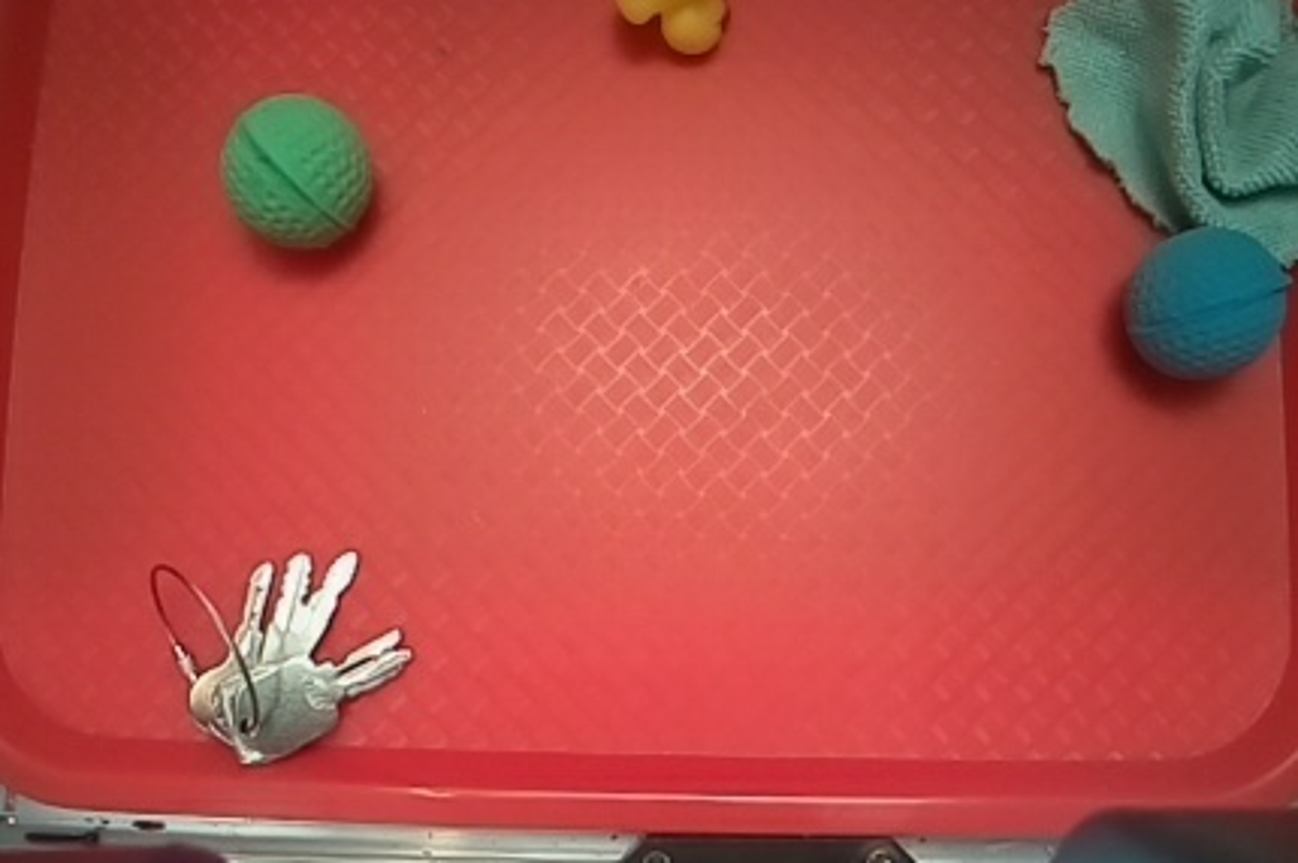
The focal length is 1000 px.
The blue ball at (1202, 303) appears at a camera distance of 9.7 inches.
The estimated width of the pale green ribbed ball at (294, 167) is 1.5 inches.
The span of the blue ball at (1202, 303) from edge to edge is 1.6 inches.
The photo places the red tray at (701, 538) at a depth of 11.1 inches.
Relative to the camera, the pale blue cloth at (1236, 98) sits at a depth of 10.7 inches.
